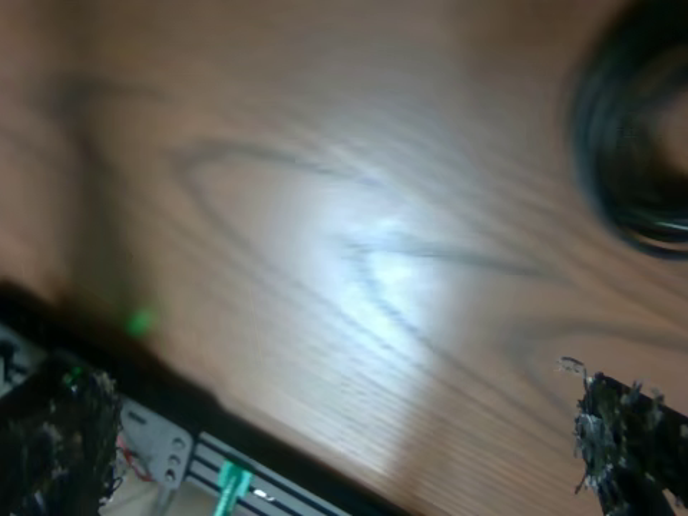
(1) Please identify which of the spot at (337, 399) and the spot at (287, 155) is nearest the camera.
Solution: The spot at (287, 155)
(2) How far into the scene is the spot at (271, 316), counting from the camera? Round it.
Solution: Roughly 0.29 m
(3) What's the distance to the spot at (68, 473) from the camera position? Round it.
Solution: Roughly 0.08 m
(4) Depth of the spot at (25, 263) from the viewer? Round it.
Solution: Roughly 0.34 m
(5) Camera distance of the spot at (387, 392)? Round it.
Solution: Roughly 0.28 m
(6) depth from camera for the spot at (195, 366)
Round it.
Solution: Roughly 0.33 m
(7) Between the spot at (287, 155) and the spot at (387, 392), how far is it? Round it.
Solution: Roughly 0.15 m
